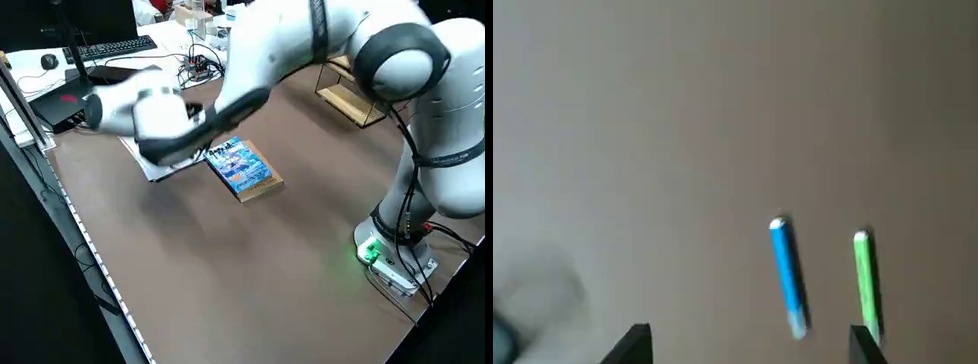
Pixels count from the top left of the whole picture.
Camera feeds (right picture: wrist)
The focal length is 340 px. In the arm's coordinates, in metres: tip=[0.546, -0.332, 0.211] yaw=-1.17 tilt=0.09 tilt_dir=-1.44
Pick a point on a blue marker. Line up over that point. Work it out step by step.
Blue marker: pixel (787, 276)
Going straight down, the gripper lands at: (747, 233)
Offset right in the image ≈ 0.042 m
Offset up in the image ≈ -0.047 m
Image right, in the arm's axes = (cos(yaw), sin(yaw)) = (cos(-1.17), sin(-1.17)) = (0.390, -0.921)
Image up, in the arm's axes = (-sin(yaw), cos(yaw)) = (0.921, 0.390)
Move = offset right × image right + offset up × image up = 0.042 × (0.390, -0.921) + (-0.047) × (0.921, 0.390) = (-0.027, -0.057) m
New position = tip + move = (0.546, -0.332) + (-0.027, -0.057) = (0.519, -0.389) m
Length of the move = √((-0.027)² + (-0.057)²) = 0.063 m
Lined up before moving (within 0.02 m)? 0.063 ≥ 0.02, so no
